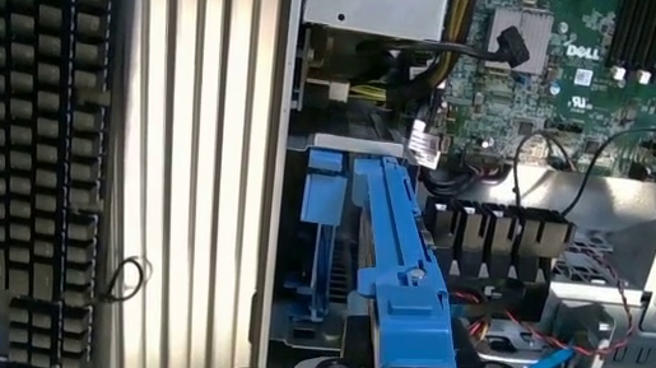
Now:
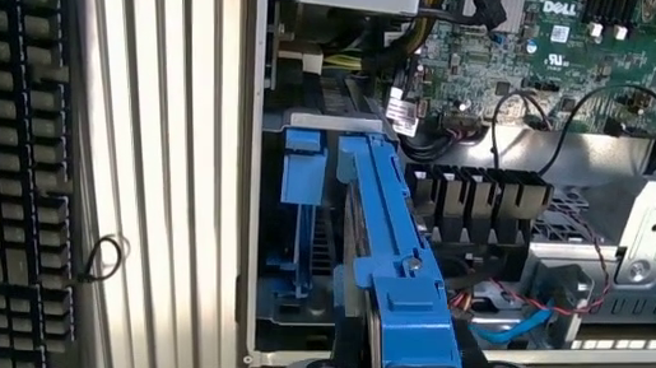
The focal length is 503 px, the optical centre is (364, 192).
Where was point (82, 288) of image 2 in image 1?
[102, 308]
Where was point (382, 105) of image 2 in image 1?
[405, 136]
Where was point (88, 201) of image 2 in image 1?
[116, 222]
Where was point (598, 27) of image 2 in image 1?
[621, 71]
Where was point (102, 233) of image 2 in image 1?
[127, 255]
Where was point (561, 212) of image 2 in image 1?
[584, 254]
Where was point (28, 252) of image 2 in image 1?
[55, 268]
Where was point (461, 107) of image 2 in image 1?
[484, 145]
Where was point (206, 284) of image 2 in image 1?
[224, 312]
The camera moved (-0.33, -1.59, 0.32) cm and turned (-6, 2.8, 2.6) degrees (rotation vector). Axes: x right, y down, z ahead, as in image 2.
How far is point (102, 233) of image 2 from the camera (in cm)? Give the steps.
In image 1: (127, 255)
Lens distortion: small
With the camera's turn undone = (127, 255) rotated by (6, -2.8, -2.6) degrees = (100, 214)
Shift in y = 214 − 233 = -19 px
Pixels from centre = 214 − 192 = 22 px
Depth = (focal length × move down − pixels from centre × move ahead) / shift = (503 × (-1.59) − 22 × 0.32) / (-19) = (-799.77 − 7.04) / (-19) = -806.81 / (-19) = 42.5 cm
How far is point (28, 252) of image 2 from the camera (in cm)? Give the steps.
In image 1: (55, 268)
Lens distortion: small
With the camera's turn undone = (55, 268) rotated by (6, -2.8, -2.6) degrees = (27, 231)
Shift in y = 231 − 252 = -21 px
Pixels from centre = 231 − 192 = 39 px
Depth = (focal length × move down − pixels from centre × move ahead) / shift = (503 × (-1.59) − 39 × 0.32) / (-21) = (-799.77 − 12.48) / (-21) = -812.25 / (-21) = 38.7 cm
